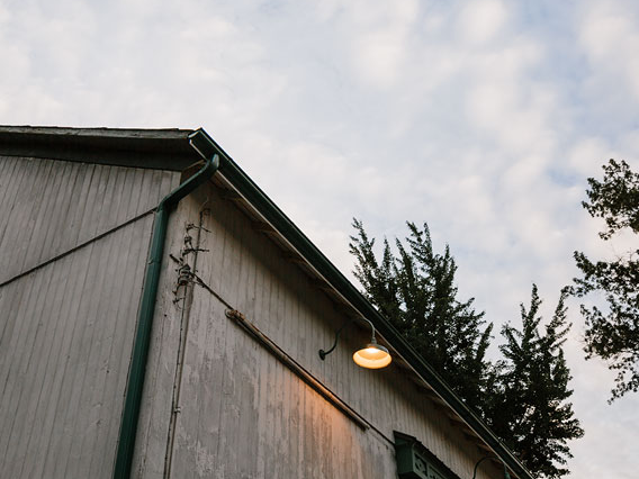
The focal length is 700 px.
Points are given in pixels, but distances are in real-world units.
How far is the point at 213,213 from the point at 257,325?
3.95ft

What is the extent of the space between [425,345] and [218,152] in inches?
566

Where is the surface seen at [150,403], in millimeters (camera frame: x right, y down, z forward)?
(-1280, 1233, 5247)

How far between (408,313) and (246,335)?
14252mm

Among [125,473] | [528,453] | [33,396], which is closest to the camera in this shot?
[125,473]

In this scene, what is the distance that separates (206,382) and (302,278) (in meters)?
2.39

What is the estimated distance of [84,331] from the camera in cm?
612

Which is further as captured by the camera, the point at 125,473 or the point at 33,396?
the point at 33,396

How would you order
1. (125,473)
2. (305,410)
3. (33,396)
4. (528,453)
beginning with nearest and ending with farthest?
(125,473) < (33,396) < (305,410) < (528,453)

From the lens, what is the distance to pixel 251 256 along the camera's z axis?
7.26 meters

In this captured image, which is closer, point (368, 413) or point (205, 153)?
point (205, 153)

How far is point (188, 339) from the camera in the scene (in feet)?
19.4

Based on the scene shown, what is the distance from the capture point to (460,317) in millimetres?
20573

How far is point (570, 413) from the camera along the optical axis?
20.9 m

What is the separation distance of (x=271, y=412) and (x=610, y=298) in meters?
10.9

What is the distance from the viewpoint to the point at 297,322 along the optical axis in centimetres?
774

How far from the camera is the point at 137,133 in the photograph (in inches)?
280

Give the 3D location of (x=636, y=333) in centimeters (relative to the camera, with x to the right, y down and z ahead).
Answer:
(654, 194, 1492)

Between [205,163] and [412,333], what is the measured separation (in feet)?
47.8

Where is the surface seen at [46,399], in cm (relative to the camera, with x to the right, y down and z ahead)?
(-233, 137, 590)

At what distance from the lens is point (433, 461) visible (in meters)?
9.44

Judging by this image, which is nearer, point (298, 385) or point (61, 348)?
point (61, 348)

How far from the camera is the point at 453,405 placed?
10.5 meters
